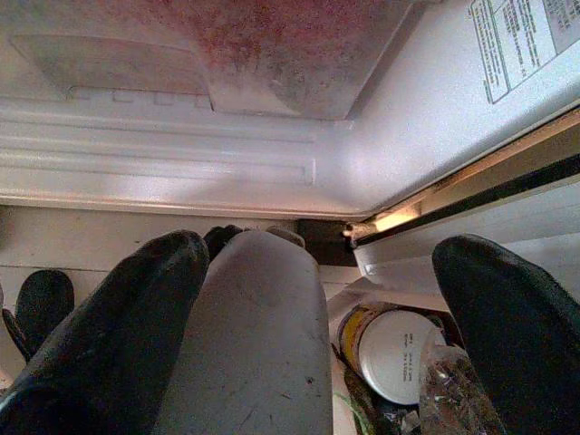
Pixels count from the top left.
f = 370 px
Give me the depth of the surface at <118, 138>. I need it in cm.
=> 36.9cm.
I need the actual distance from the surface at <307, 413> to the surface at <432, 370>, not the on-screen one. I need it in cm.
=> 19.1cm.
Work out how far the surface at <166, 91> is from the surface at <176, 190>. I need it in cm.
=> 10.3cm.
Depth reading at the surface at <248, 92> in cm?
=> 34.4cm.
